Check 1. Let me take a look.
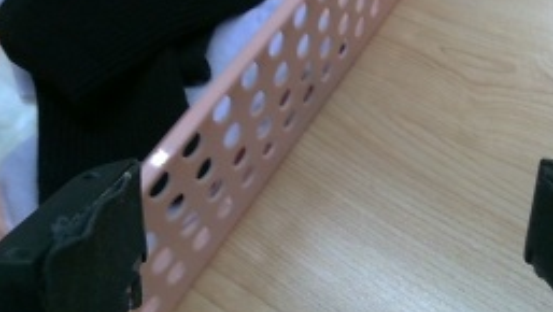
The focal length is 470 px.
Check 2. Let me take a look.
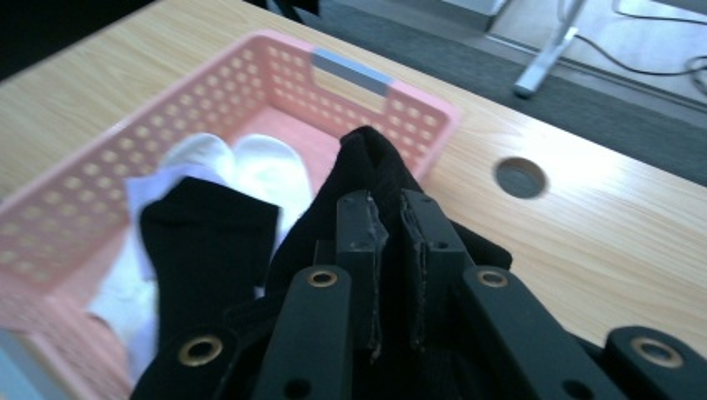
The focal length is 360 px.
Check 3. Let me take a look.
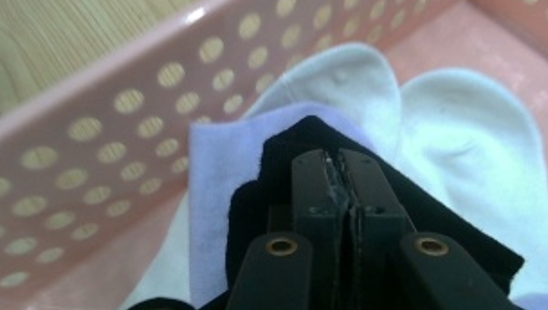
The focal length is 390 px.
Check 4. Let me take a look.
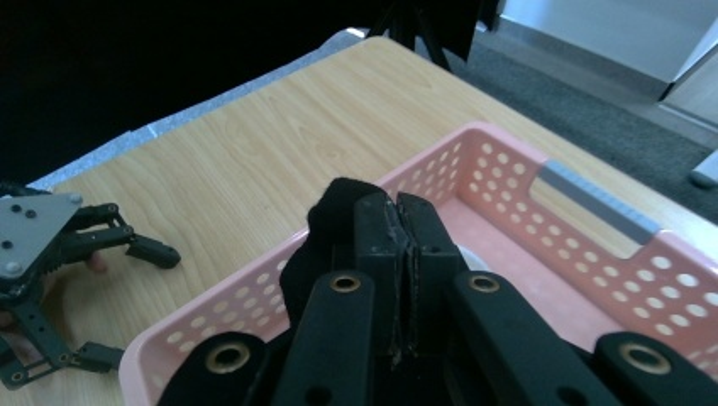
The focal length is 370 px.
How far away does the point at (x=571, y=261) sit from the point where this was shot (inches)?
11.0 inches
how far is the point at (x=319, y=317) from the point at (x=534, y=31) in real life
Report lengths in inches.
72.7 inches
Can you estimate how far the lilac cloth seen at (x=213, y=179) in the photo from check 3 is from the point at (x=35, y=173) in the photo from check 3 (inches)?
2.2 inches
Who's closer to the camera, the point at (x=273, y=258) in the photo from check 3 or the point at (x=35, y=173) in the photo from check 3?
The point at (x=273, y=258) in the photo from check 3
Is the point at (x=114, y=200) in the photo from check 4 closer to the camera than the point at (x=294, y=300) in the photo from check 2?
No
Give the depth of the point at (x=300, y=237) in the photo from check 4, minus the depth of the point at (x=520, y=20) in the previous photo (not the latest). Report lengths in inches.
1.9 inches
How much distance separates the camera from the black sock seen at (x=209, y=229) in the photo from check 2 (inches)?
10.8 inches
